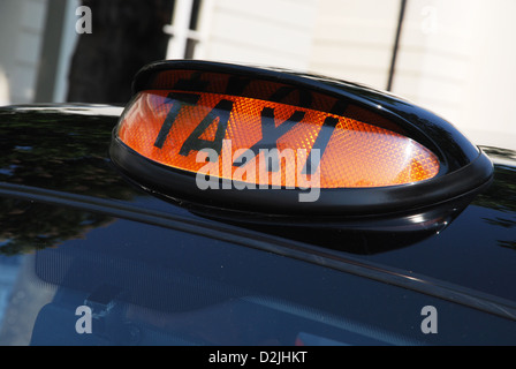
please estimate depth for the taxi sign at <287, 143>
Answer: 100.5 centimetres.
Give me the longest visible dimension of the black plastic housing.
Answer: 37.8 centimetres.
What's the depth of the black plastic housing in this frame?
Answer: 98.8 centimetres.
